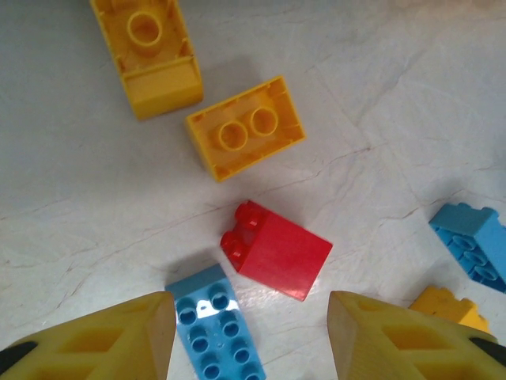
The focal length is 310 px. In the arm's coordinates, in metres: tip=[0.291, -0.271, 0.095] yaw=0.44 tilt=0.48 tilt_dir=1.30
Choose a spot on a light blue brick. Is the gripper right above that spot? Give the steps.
Light blue brick: at (213, 329)
Going straight down, the gripper lands at: (204, 245)
Gap right in the image: about 0.000 m
Gap up in the image: about -0.037 m
Image right, in the arm's axes = (cos(yaw), sin(yaw)) = (cos(0.44), sin(0.44)) = (0.905, 0.426)
Image up, in the arm's axes = (-sin(yaw), cos(yaw)) = (-0.426, 0.905)
Move = gap right * image right + gap up * image up = 0.000 * (0.905, 0.426) + (-0.037) * (-0.426, 0.905) = (0.016, -0.033) m
Goal = tip + move = (0.291, -0.271) + (0.016, -0.033) = (0.307, -0.304) m
Distance to move = sqrt(0.016^2 + (-0.033)^2) = 0.037 m
Lined up (within 0.02 m)? 0.037 >= 0.02, so no
